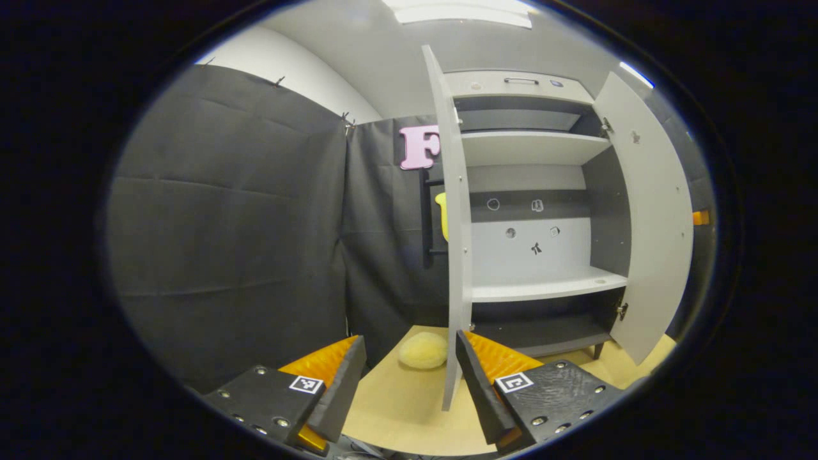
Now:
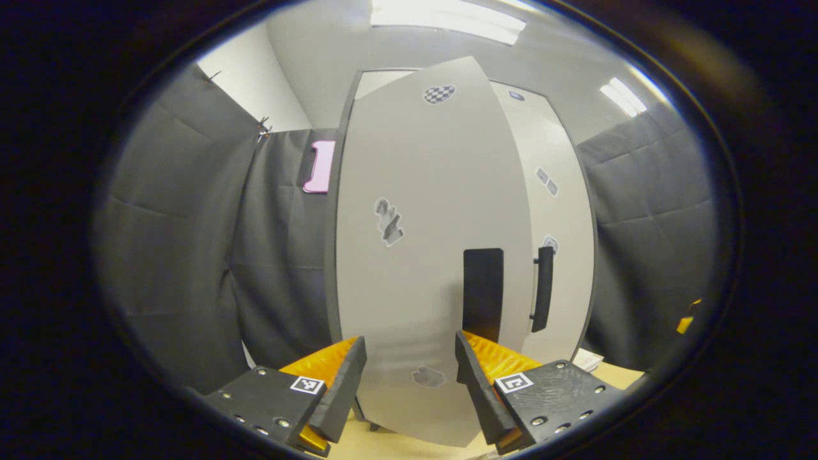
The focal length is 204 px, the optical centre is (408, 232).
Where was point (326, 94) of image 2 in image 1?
[386, 83]
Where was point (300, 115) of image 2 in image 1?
[368, 107]
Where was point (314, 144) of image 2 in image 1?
[401, 130]
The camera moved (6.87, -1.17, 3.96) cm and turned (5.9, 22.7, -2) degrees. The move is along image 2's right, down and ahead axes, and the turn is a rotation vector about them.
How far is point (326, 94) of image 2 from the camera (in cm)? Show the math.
Match in image 1: (386, 83)
Lens distortion: too large to triangulate
Depth by eye ≈ 195.7 cm
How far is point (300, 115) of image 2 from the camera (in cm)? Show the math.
Match in image 1: (368, 107)
Lens distortion: too large to triangulate
Depth by eye ≈ 210.6 cm
